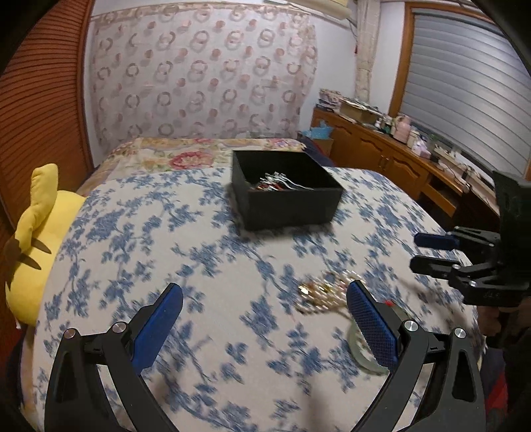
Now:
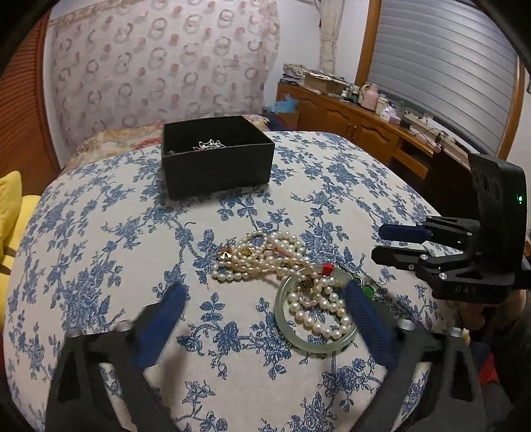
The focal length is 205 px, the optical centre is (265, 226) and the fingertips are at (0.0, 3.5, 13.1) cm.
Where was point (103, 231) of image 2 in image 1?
[175, 253]
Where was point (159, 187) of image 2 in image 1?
[231, 215]
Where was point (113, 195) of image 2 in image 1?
[179, 215]
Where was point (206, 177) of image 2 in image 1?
[284, 214]
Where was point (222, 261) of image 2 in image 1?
[303, 295]
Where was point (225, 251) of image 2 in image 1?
[305, 286]
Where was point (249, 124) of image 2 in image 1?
[314, 162]
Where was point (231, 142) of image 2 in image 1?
[297, 178]
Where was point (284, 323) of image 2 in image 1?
[356, 349]
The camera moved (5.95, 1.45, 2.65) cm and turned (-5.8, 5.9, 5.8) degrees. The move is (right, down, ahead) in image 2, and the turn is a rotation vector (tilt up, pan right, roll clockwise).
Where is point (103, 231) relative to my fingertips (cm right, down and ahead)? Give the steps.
Match in image 1: (175, 253)
Lens distortion: too large to triangulate
Depth by eye ~ 17.1 cm
Right of the camera ~ -17.6 cm
Down from the camera ~ 0.6 cm
Offset = (right, down, depth) - fingertips = (-17.6, 0.6, 17.1) - (0.0, 3.5, 13.1) = (-17.6, -2.9, 4.0) cm
Between the fingers? no
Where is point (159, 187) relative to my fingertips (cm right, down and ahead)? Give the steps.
Match in image 1: (231, 215)
Lens distortion: too large to triangulate
Depth by eye ~ 23.4 cm
Right of the camera ~ -13.5 cm
Down from the camera ~ -5.0 cm
Offset = (right, down, depth) - fingertips = (-13.5, -5.0, 23.4) - (0.0, 3.5, 13.1) = (-13.5, -8.5, 10.3) cm
Between the fingers? no
